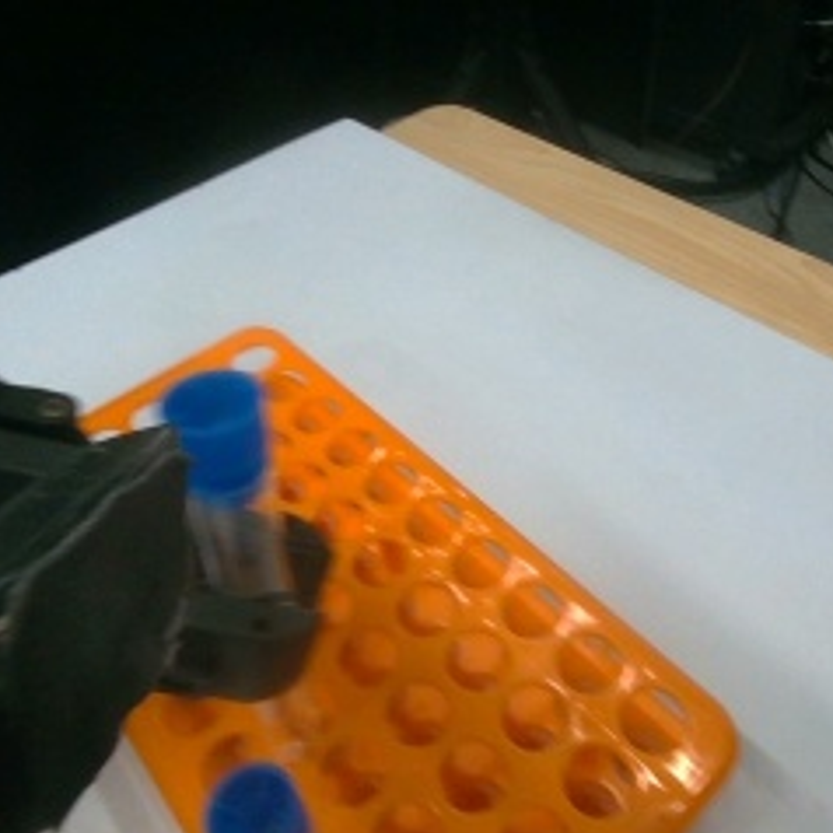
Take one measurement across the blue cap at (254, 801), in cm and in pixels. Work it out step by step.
Actual size ≈ 1.5 cm
Edges: (211, 801), (299, 801)
Apparent size = 299 − 211 = 88 px
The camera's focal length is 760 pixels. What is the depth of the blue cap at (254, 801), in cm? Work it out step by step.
Distance = focal length × actual size / apparent size = 760 × 1.5 / 88 = 13.0 cm
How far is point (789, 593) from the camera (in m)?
0.278
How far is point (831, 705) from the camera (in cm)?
24.9
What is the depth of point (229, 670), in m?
0.141
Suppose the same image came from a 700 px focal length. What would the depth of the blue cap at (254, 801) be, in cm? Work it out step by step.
Distance = focal length × actual size / apparent size = 700 × 1.5 / 88 = 11.9 cm
